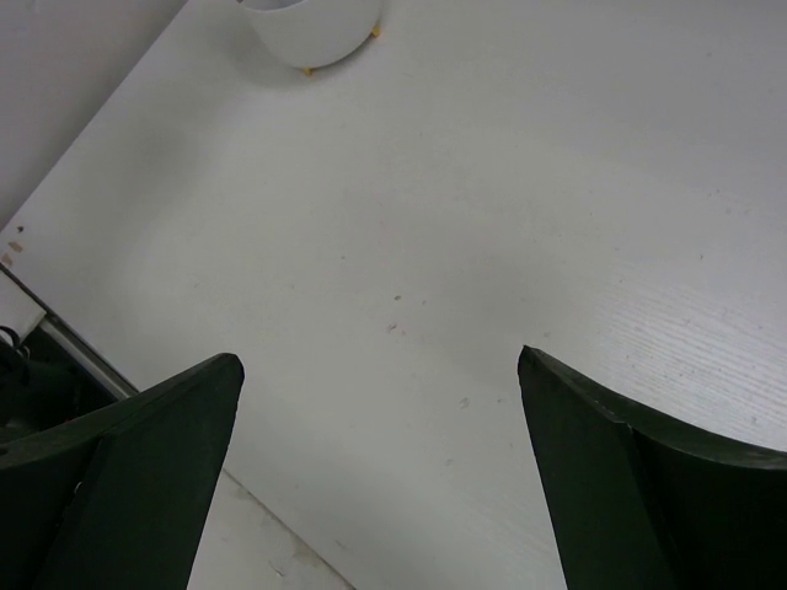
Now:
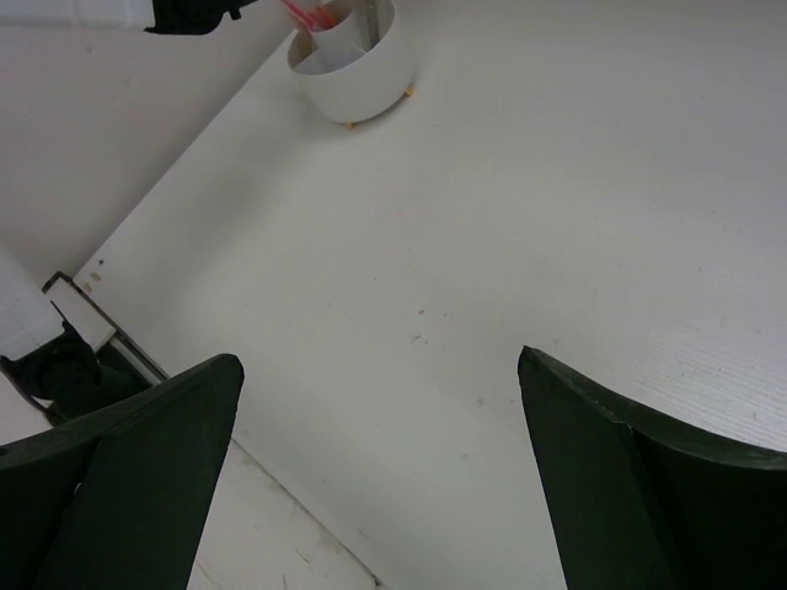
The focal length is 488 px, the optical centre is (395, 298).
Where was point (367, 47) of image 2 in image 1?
out of view
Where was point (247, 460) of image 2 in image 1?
hidden
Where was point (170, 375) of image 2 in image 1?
[114, 365]
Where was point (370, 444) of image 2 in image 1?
[345, 447]
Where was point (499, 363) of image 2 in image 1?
[485, 358]
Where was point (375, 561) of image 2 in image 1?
[356, 574]
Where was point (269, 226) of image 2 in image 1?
[219, 192]
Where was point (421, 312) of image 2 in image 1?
[397, 298]
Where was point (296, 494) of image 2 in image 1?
[266, 502]
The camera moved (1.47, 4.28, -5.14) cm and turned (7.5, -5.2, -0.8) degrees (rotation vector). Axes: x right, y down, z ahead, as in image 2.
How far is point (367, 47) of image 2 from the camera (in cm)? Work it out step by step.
Same point in image 1: out of view, so can't triangulate
Depth by eye ≈ 58.9 cm
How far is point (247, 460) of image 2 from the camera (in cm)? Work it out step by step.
Same point in image 1: hidden, so can't triangulate
Depth by eye ≈ 46.6 cm
